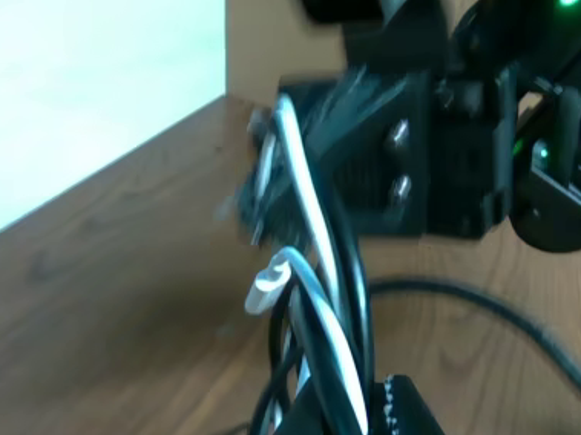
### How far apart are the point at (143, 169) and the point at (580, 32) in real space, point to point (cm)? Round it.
About 67 centimetres.

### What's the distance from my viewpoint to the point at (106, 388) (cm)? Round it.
Approximately 48 centimetres.

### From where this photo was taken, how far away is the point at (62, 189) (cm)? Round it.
Its depth is about 71 centimetres.

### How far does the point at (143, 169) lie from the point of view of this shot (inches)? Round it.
That's 31 inches.

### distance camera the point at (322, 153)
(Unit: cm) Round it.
17 centimetres from the camera.

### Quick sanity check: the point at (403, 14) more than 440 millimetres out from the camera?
No.

